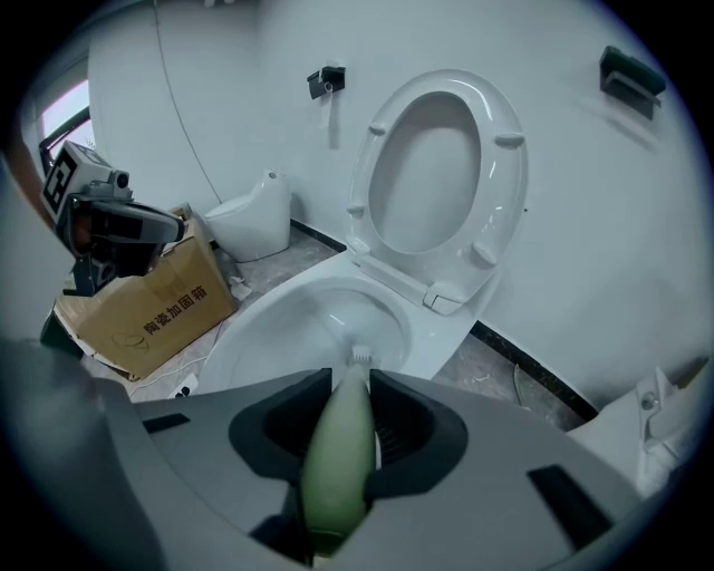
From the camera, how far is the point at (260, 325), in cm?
32.6 centimetres
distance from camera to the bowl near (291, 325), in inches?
15.5 inches
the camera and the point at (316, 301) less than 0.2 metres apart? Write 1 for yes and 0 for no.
0
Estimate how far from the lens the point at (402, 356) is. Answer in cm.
29.3 centimetres
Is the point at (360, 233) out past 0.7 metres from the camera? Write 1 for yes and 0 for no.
0
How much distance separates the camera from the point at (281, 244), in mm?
1267 millimetres
